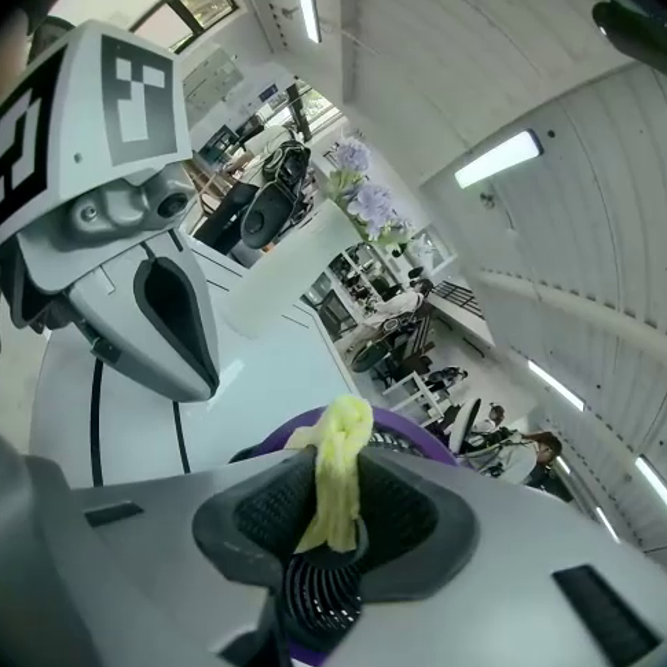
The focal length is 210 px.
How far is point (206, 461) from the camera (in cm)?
16.6
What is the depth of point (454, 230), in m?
3.06
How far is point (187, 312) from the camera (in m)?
0.12
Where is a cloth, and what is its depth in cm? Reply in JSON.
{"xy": [341, 432], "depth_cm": 9.9}
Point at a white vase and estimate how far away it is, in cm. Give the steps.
Position in the image: (286, 271)
Endpoints: (270, 251), (307, 290)
Span in the image = sqrt((307 - 270)^2 + (290 - 251)^2) = 54 px
Real span: about 7.9 cm
Depth = focal length * real span / span in the image = 210 * 7.9 / 54 = 30.7 cm
